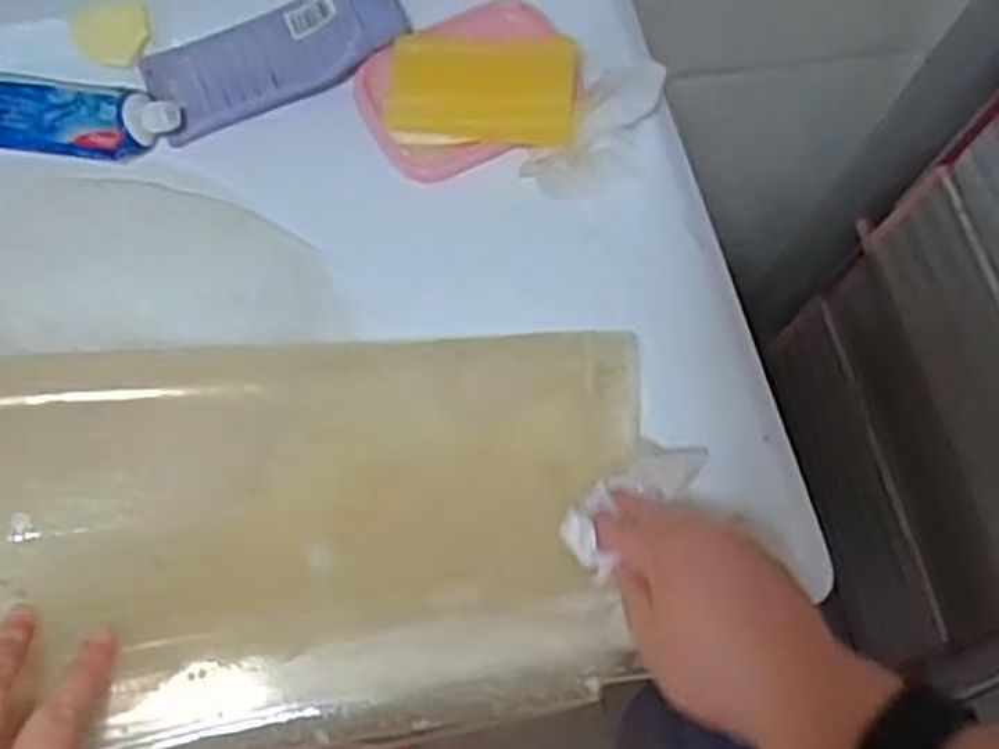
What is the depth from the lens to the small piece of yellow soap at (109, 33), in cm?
64.7
